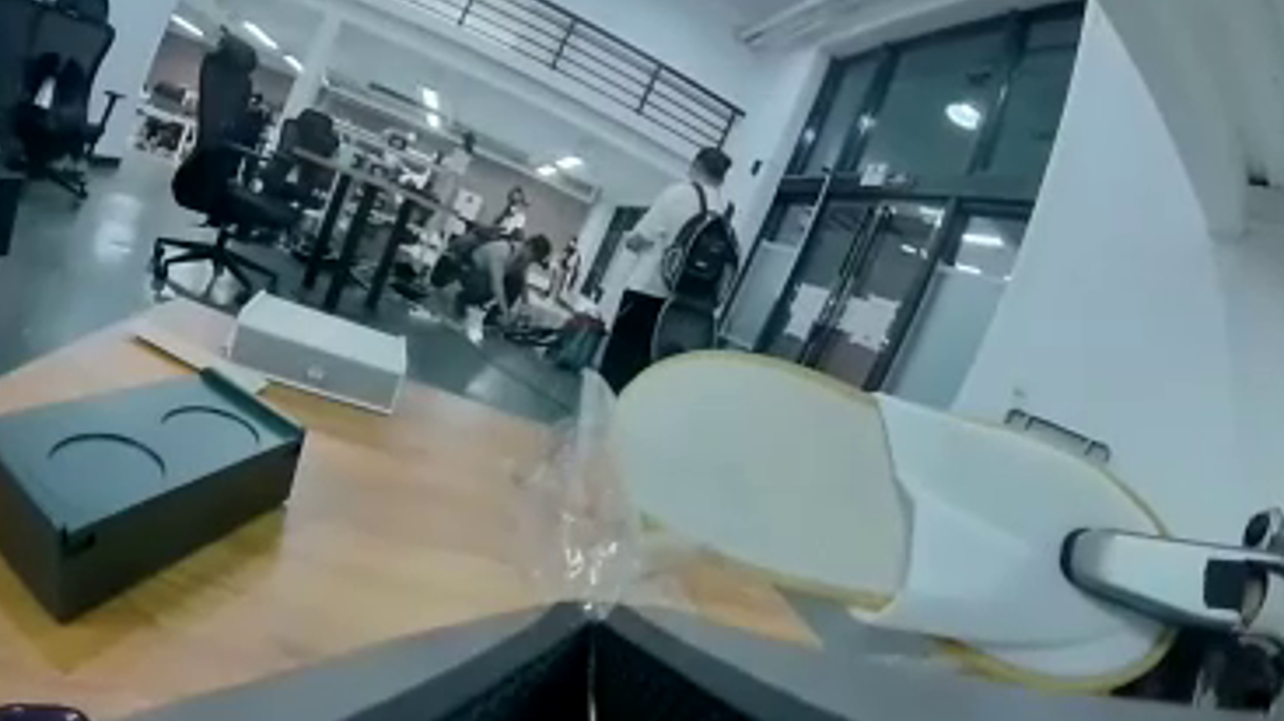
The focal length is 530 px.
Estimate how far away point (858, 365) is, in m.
4.244
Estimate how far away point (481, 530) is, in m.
0.593
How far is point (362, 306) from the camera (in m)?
3.099
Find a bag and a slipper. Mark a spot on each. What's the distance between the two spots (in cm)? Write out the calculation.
Bag: at (704, 250), depth: about 248.3 cm
Slipper: at (718, 425), depth: about 25.2 cm
Offset across the image: about 72.1 cm
Depth offset = 248.3 - 25.2 = 223.1 cm
Distance = sqrt(offset across the image^2 + depth offset^2) = sqrt(72.1^2 + 223.1^2) = 234.5 cm
